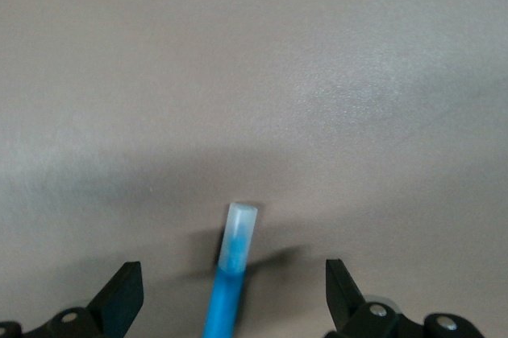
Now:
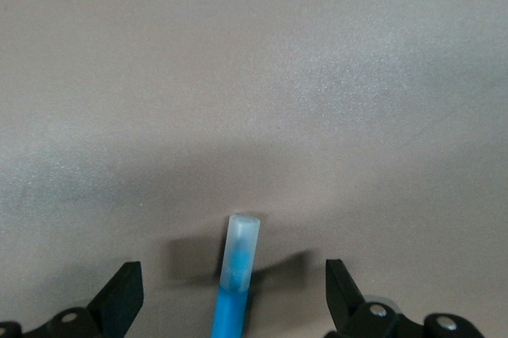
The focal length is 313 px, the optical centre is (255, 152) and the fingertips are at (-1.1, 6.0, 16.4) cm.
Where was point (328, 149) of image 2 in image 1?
[323, 147]
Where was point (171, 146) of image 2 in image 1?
[180, 137]
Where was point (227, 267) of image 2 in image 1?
[225, 250]
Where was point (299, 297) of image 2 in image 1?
[295, 286]
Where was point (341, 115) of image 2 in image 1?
[336, 116]
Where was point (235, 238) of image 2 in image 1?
[234, 224]
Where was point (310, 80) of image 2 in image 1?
[308, 83]
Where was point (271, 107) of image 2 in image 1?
[272, 107]
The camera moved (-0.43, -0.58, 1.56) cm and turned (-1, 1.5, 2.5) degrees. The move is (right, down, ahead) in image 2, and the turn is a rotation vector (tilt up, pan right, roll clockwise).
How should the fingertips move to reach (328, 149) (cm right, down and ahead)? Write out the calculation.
Match in image 1: (323, 147)
Lens distortion: small
Without the rotation = (323, 147) rotated by (1, -1.5, -2.5) degrees = (314, 139)
Disparity in x = 314 − 328 = -14 px
Pixels from centre = 314 − 255 = 59 px
Depth = (focal length × move right − pixels from centre × move ahead) ÷ disparity = (313 × (-0.43) − 59 × 1.56) ÷ (-14) = (-134.59 − 92.04) ÷ (-14) = -226.63 ÷ (-14) = 16.2 cm
Right of the camera = (x − centre x) × depth ÷ focal length = (328 − 255) × 16.2 ÷ 313 = 3.8 cm
Down from the camera = (y − centre y) × depth ÷ focal length = (149 − 152) × 16.2 ÷ 313 = -0.2 cm
Offset = (right, down, depth) − fingertips = (3.8, -0.2, 16.2) − (-1.1, 6.0, 16.4) = (4.9, -6.2, -0.2) cm
Between the fingers? no
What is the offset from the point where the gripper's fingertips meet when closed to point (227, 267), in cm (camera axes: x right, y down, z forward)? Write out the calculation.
Match in image 1: (225, 250)
Lens distortion: small
Without the rotation = (225, 250) rotated by (1, -1.5, -2.5) degrees = (221, 246)
Disparity in y = 246 − 267 = -21 px
Pixels from centre = 246 − 152 = 94 px
Depth = (focal length × move down − pixels from centre × move ahead) ÷ disparity = (313 × (-0.58) − 94 × 1.56) ÷ (-21) = (-181.54 − 146.64) ÷ (-21) = -328.18 ÷ (-21) = 15.6 cm
Right of the camera = (x − centre x) × depth ÷ focal length = (227 − 255) × 15.6 ÷ 313 = -1.4 cm
Down from the camera = (y − centre y) × depth ÷ focal length = (267 − 152) × 15.6 ÷ 313 = 5.7 cm
Offset = (right, down, depth) − fingertips = (-1.4, 5.7, 15.6) − (-1.1, 6.0, 16.4) = (-0.3, -0.3, -0.8) cm
Between the fingers? yes
